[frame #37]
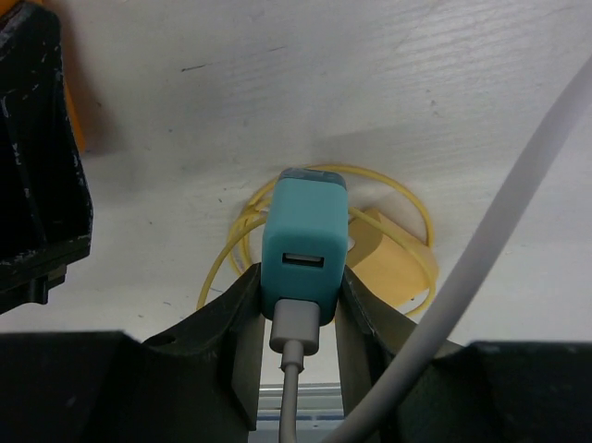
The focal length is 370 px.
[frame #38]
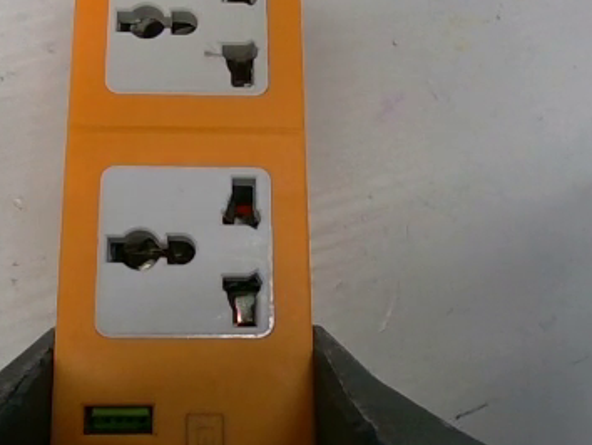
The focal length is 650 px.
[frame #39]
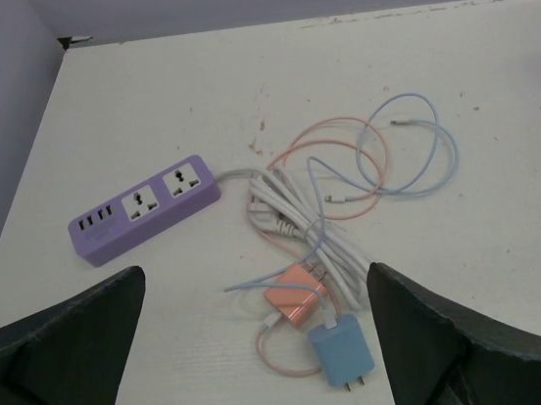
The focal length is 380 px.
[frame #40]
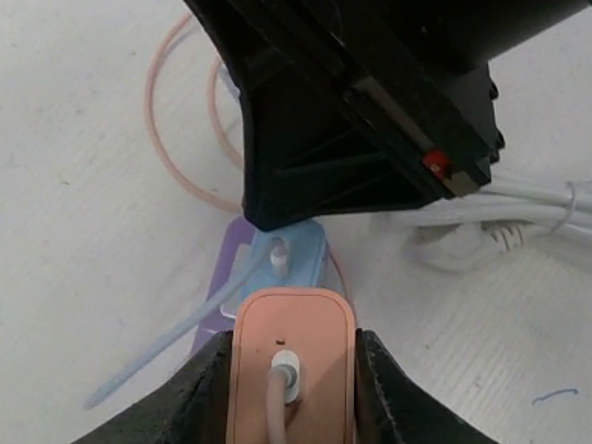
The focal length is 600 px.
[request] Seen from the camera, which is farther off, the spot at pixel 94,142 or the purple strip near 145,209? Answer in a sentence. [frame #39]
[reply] Between the spot at pixel 94,142 and the purple strip near 145,209, the object deeper in the scene is the spot at pixel 94,142.
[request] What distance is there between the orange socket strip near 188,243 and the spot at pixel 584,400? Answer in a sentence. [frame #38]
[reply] The Euclidean distance from the orange socket strip near 188,243 to the spot at pixel 584,400 measures 11.6 centimetres.
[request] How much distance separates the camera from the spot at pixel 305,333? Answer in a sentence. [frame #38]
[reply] The spot at pixel 305,333 lies at roughly 12.5 centimetres from the camera.
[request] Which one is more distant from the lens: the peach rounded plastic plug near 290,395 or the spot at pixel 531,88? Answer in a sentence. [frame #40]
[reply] From the camera's viewpoint, the farther of the peach rounded plastic plug near 290,395 and the spot at pixel 531,88 is the spot at pixel 531,88.
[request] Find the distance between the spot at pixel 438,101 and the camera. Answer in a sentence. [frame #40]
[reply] The distance between the lens and the spot at pixel 438,101 is 13.4 centimetres.
